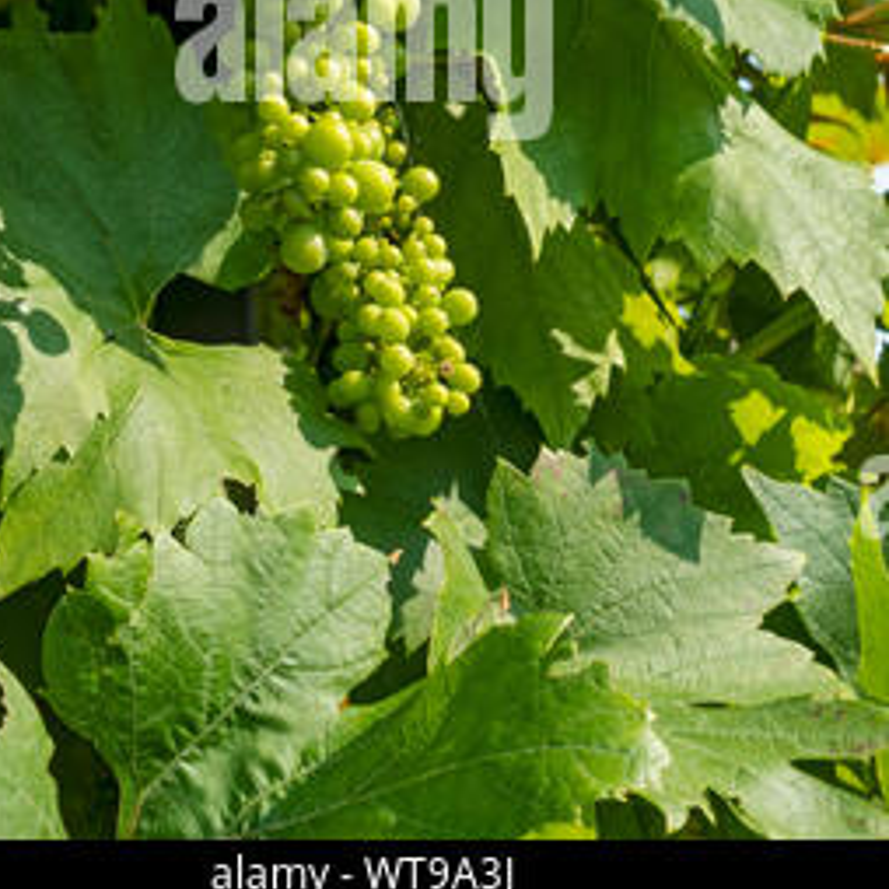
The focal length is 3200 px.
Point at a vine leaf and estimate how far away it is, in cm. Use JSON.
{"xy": [474, 750], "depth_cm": 84.6}
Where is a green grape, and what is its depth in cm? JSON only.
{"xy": [355, 148], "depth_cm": 93.5}
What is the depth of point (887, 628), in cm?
99.5
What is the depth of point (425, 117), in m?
1.071
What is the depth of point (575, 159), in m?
1.036
